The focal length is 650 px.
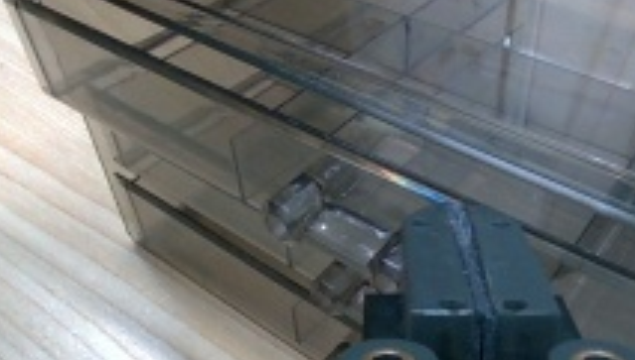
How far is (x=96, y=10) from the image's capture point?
17.4 centimetres

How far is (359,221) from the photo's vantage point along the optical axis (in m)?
0.130

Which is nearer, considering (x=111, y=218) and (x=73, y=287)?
(x=73, y=287)

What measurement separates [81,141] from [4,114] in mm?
47

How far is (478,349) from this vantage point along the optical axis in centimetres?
7.5

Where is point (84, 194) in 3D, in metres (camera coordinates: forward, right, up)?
(0.269, -0.090, -0.006)

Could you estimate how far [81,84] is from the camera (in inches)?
7.61

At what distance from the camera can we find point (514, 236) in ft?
0.289

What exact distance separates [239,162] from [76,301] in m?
0.099

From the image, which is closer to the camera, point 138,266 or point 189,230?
point 189,230

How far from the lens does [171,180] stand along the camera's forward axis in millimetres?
200

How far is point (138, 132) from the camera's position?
191 millimetres

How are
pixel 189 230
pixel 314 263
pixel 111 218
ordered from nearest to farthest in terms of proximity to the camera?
pixel 314 263 → pixel 189 230 → pixel 111 218

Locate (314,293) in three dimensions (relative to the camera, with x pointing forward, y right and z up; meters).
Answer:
(0.157, 0.000, -0.028)

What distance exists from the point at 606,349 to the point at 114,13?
14.7 centimetres

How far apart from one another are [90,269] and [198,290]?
1.62 inches

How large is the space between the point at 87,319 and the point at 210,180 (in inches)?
2.98

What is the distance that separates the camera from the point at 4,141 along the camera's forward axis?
0.300 m

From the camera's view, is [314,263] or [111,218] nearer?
[314,263]

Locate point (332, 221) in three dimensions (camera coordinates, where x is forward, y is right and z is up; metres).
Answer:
(0.135, 0.004, -0.009)

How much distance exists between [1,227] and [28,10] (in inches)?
4.12

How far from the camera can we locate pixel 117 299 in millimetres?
227

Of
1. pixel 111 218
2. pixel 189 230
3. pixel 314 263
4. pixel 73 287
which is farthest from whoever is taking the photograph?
pixel 111 218
